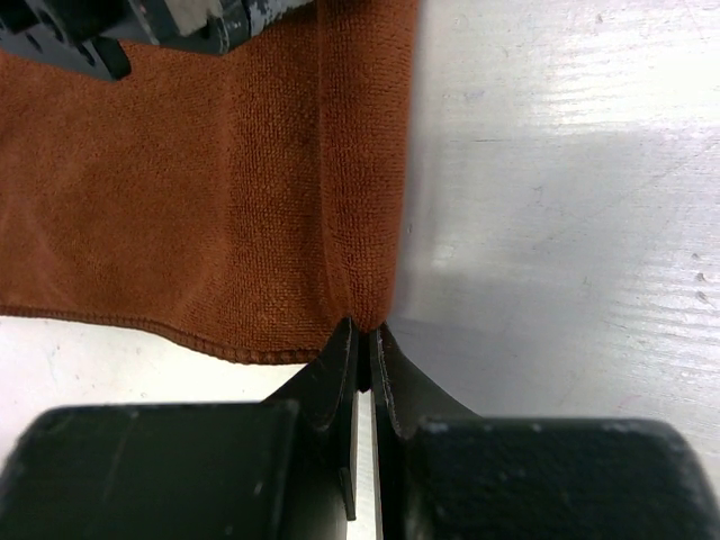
Is the camera more than 10 centimetres away from the spot at pixel [27, 266]? Return a boolean. True
Which of the spot at pixel [136, 173] or the spot at pixel [592, 110] is the shorter distance from the camera? Of the spot at pixel [136, 173] and the spot at pixel [592, 110], the lower depth value goes to the spot at pixel [592, 110].
Where along the depth axis is the spot at pixel [311, 326], counting from the camera? From the lens, the spot at pixel [311, 326] is about 16 centimetres away.
Taking the spot at pixel [703, 453] as the reference, how far behind it is the spot at pixel [183, 88] in depth? Seen from the camera, the spot at pixel [183, 88] lies further off than the spot at pixel [703, 453] by about 5 centimetres.
Does the spot at pixel [394, 167] fall at a range of less than 20 centimetres from the camera? Return a boolean. True
distance from the spot at pixel [703, 453] to the spot at pixel [394, 167]? The distance of the spot at pixel [703, 453] from the spot at pixel [394, 167] is about 12 centimetres.
